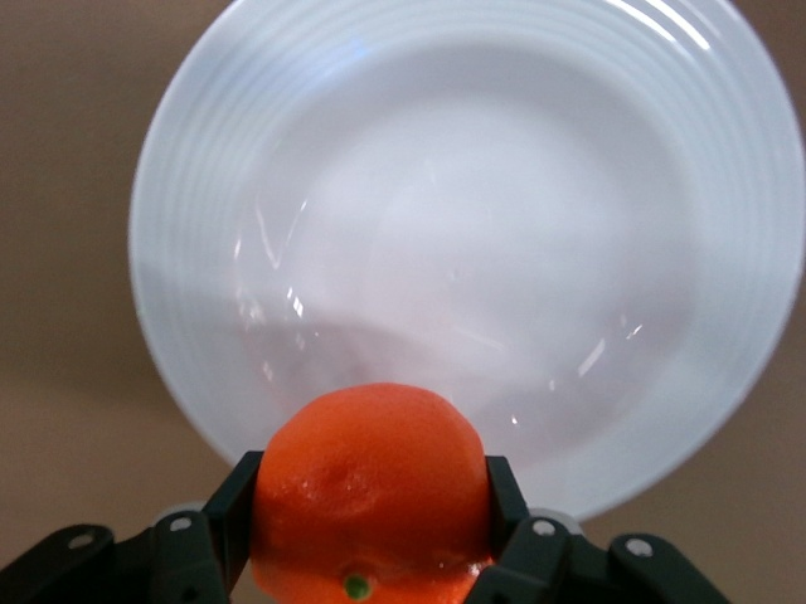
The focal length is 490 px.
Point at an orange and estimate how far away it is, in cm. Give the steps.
Location: (370, 506)
Endpoints: (255, 493), (488, 493)
Apparent span = 488 - 255 = 233 px
True span ≈ 6.1 cm
Distance = focal length · true span / apparent span = 490 · 6.1 / 233 = 12.8 cm
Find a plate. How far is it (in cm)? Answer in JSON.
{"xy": [522, 208], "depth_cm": 17.7}
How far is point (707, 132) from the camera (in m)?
0.15
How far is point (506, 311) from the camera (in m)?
0.20
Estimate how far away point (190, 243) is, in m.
0.16
